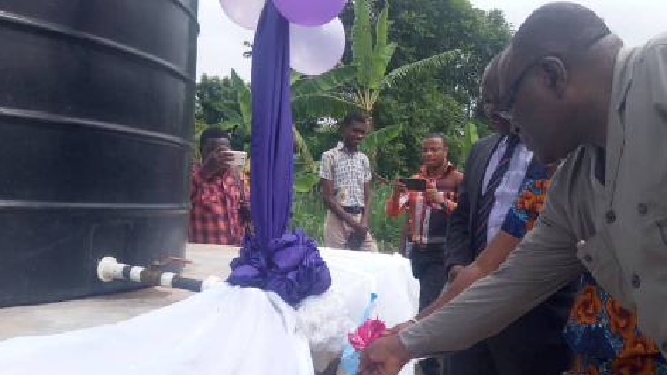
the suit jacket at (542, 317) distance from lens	302cm
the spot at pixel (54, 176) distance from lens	301cm
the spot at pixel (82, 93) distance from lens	306cm
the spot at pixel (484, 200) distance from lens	324cm
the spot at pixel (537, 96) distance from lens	233cm
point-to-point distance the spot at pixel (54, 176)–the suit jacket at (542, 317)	179cm
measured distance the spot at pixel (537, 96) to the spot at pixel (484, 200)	94cm
